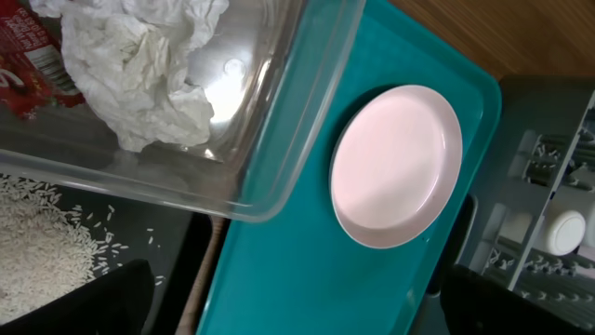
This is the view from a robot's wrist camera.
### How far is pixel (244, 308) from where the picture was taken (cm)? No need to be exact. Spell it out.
thirty-two centimetres

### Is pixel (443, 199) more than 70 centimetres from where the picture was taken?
no

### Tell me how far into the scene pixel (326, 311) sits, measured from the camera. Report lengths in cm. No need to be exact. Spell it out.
thirty-seven centimetres

